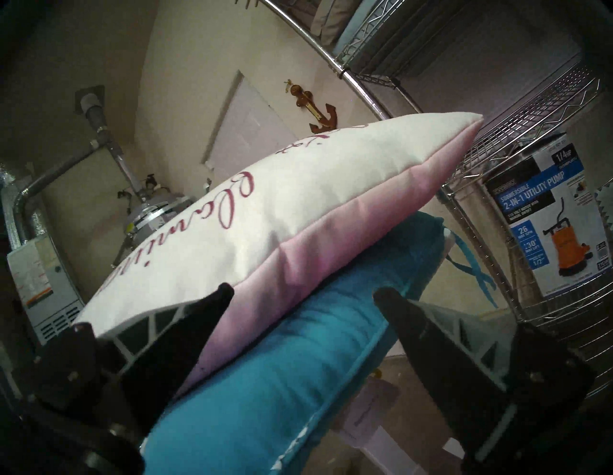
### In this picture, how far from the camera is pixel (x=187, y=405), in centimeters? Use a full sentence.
From the lens, pixel (x=187, y=405) is about 14.3 centimeters away.

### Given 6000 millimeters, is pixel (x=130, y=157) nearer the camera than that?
Yep.

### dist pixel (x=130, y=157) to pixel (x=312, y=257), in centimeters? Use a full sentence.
Measured point to point, pixel (x=130, y=157) and pixel (x=312, y=257) are 302.6 centimeters apart.

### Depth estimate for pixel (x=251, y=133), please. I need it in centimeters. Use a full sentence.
Measured from the camera, pixel (x=251, y=133) is 144.1 centimeters away.

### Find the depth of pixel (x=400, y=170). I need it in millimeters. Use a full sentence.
The estimated depth of pixel (x=400, y=170) from the camera is 172 millimeters.

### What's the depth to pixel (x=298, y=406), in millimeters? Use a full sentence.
Pixel (x=298, y=406) lies at roughly 139 millimeters from the camera.

